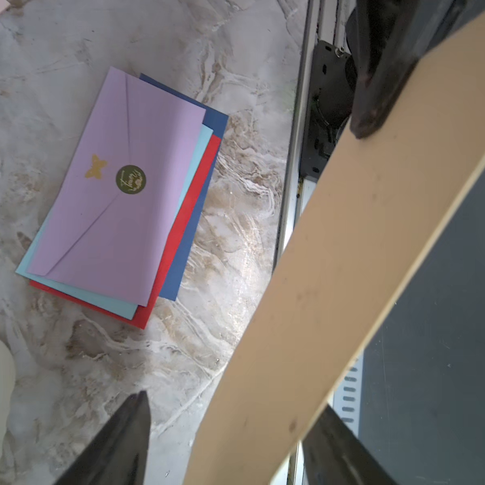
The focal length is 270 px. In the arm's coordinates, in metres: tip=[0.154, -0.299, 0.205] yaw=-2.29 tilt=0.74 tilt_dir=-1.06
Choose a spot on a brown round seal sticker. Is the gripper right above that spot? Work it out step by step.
Brown round seal sticker: pixel (131, 179)
Spot straight below the gripper: (170, 348)
Gap right in the picture ≈ -0.049 m
Gap up in the picture ≈ 0.162 m
Picture right, in the arm's axes = (cos(yaw), sin(yaw)) = (cos(-2.29), sin(-2.29)) = (-0.659, -0.752)
Picture up, in the arm's axes = (-sin(yaw), cos(yaw)) = (0.752, -0.659)
Move = gap right × picture right + gap up × picture up = -0.049 × (-0.659, -0.752) + 0.162 × (0.752, -0.659) = (0.154, -0.070) m
Target = tip + move = (0.154, -0.299) + (0.154, -0.070) = (0.308, -0.369) m
Length of the move = √(0.154² + (-0.070)²) = 0.169 m
Lined up (within 0.02 m)? 0.169 ≥ 0.02, so no
